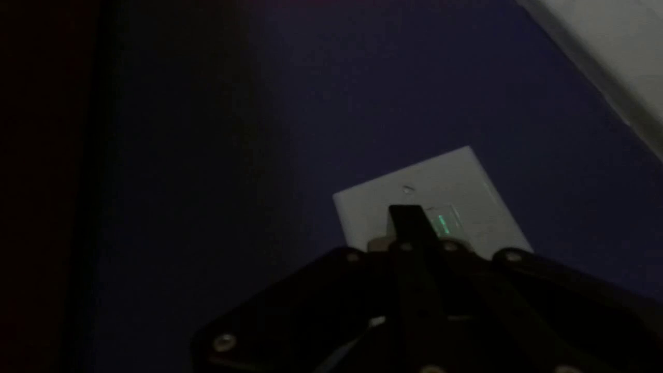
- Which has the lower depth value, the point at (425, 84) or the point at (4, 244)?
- the point at (4, 244)
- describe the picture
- A black gripper is in front of a pale switch plate with a lit green indicator on a dark purple-blue wall.
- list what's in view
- A dark gripper, a pale wall plate with a small green light, a purple-blue wall, a pale strip at the top right and a dark reddish area along the left edge.
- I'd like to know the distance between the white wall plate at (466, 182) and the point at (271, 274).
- 11.6 cm
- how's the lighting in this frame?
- Very dim, with the left side and the gripper mostly lost in shadow.
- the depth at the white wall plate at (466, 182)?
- 20.4 cm
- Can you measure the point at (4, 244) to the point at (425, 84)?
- 23.9 cm
